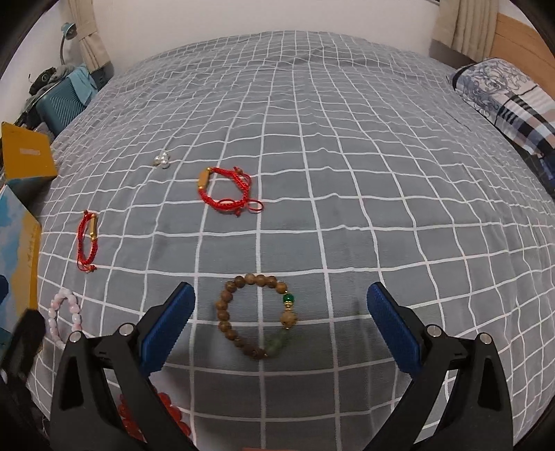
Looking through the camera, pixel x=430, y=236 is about 16.8 cm away.
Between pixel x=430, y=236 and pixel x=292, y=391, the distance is 17.6 cm.
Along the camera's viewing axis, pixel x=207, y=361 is 11.9 cm out.
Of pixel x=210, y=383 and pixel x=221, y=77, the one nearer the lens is pixel x=210, y=383.
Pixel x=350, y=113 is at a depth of 31.7 cm.
